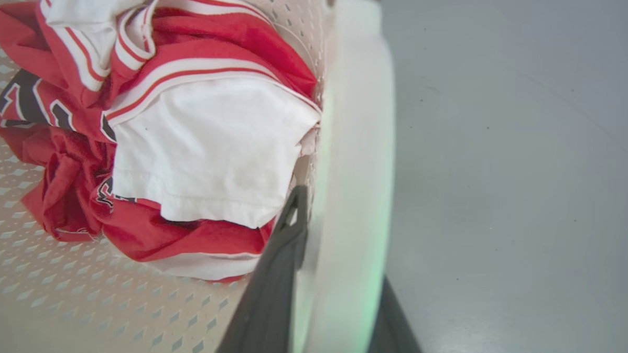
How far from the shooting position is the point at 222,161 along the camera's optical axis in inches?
6.64

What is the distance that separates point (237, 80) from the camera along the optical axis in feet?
0.513

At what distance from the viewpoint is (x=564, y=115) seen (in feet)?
0.653

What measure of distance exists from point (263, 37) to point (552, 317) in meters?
0.353

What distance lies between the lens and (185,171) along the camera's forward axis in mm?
169

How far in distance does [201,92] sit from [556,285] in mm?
339

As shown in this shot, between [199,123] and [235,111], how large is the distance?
0.082 feet

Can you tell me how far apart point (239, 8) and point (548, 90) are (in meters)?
0.238

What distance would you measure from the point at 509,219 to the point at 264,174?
0.213m

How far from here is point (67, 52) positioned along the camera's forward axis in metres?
0.168

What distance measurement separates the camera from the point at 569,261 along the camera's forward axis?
22.4 centimetres

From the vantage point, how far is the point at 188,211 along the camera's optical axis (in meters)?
0.174

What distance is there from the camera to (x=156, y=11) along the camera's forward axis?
0.163 m

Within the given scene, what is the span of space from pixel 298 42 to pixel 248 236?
140mm

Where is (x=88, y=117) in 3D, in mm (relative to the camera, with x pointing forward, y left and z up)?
(195, 175, 46)

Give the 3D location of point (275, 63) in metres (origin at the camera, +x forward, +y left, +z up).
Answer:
(0.173, 0.026, 0.076)

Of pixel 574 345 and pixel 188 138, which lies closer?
pixel 188 138

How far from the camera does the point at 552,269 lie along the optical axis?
227 mm

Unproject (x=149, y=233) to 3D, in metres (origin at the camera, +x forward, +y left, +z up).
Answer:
(0.186, 0.120, -0.042)

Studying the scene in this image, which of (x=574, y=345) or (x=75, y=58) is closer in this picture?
(x=75, y=58)
